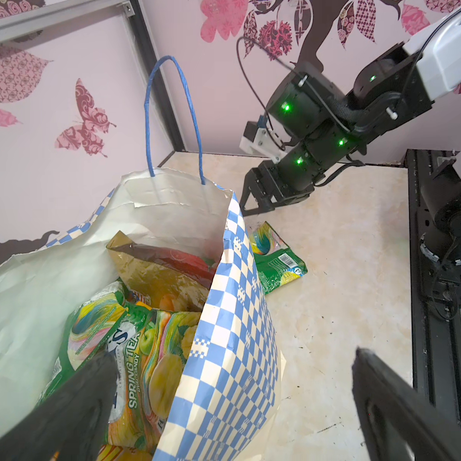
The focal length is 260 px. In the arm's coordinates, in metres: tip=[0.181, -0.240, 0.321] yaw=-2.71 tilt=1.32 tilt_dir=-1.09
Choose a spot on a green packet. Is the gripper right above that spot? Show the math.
Green packet: pixel (281, 266)
Spot straight below the gripper: below the picture
Gap right in the picture ≈ 0.036 m
Gap up in the picture ≈ 0.264 m
Picture right, in the arm's axes = (cos(yaw), sin(yaw)) = (cos(-2.71), sin(-2.71)) = (-0.908, -0.418)
Picture up, in the arm's axes = (-sin(yaw), cos(yaw)) = (0.418, -0.908)
Move = gap right × picture right + gap up × picture up = 0.036 × (-0.908, -0.418) + 0.264 × (0.418, -0.908) = (0.078, -0.255) m
Goal = tip + move = (0.181, -0.240) + (0.078, -0.255) = (0.259, -0.495) m
Distance to move = √(0.078² + (-0.255)²) = 0.267 m
Lined up (within 0.02 m)? 0.267 ≥ 0.02, so no
